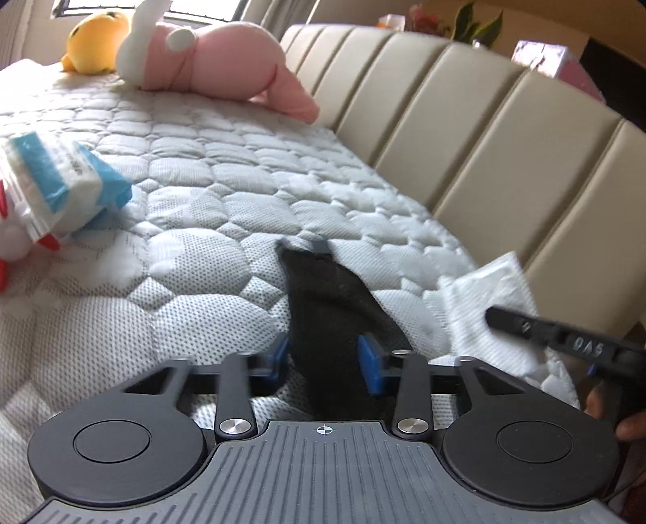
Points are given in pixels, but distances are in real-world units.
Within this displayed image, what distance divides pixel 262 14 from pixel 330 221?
6.355 ft

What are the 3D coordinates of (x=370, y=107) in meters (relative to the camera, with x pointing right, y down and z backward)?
(0.103, -0.357, -0.608)

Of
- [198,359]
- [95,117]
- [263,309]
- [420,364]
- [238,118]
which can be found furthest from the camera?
[238,118]

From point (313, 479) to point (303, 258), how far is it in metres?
0.181

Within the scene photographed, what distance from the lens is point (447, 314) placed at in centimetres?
25.2

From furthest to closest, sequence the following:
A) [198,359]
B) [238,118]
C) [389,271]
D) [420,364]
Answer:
[238,118], [389,271], [198,359], [420,364]

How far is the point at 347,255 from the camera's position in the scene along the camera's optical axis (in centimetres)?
26.5

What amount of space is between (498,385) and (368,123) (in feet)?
2.103

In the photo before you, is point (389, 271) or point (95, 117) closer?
point (389, 271)

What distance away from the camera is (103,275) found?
145 mm

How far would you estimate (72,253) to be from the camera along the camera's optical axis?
142 mm

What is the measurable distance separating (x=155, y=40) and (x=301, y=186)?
47.5 cm

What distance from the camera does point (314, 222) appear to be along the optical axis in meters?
0.294

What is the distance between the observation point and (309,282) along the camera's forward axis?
198 millimetres

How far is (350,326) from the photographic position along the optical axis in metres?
0.166

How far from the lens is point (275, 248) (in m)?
0.234

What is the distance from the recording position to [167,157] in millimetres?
287

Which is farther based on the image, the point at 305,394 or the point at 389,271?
the point at 389,271

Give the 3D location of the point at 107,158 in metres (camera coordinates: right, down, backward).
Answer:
(-0.226, -0.113, -0.243)

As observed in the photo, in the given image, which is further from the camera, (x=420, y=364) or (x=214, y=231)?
(x=214, y=231)

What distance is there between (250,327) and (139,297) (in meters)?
0.067

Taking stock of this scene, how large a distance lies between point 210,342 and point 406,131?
534mm

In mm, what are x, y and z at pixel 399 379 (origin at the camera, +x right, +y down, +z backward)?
(25, 37, -91)
